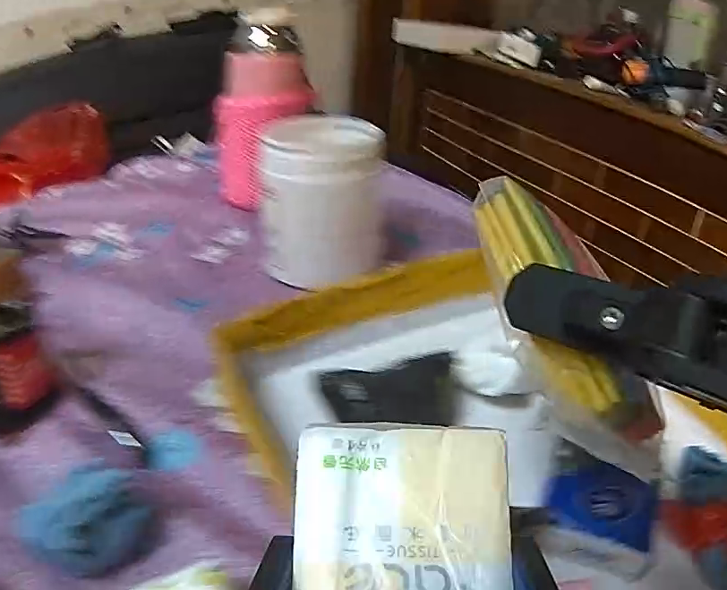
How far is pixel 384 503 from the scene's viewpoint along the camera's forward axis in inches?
4.19

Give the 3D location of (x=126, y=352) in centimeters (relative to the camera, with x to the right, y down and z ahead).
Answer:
(-14.8, 3.0, 32.1)

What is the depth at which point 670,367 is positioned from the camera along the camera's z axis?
9.6 centimetres

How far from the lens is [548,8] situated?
118.3 cm

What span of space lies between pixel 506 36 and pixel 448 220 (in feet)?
2.63

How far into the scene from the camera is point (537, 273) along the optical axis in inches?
5.46

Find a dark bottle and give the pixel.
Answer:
(8, 350)

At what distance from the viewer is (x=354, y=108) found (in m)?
1.68

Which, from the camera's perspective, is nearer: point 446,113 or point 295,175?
point 295,175

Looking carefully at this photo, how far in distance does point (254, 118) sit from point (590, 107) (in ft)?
2.25

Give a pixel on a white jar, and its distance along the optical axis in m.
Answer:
(320, 198), 0.356 m

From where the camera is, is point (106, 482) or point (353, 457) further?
point (106, 482)

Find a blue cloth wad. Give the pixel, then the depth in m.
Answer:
[82, 510], 0.181 m

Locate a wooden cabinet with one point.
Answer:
[630,161]

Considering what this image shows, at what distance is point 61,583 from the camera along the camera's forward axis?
18.9 centimetres

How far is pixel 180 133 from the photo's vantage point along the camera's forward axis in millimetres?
1374

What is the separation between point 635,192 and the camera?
33.97 inches

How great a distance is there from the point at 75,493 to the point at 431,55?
4.377ft

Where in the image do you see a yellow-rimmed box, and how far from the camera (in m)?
[315,304], 0.306 m

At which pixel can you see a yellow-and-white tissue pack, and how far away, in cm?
[400, 566], 9.7 cm

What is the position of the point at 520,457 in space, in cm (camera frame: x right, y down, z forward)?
(7.8, 7.9, 25.6)

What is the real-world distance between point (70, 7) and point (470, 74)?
3.694 feet

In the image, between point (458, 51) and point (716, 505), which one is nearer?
point (716, 505)
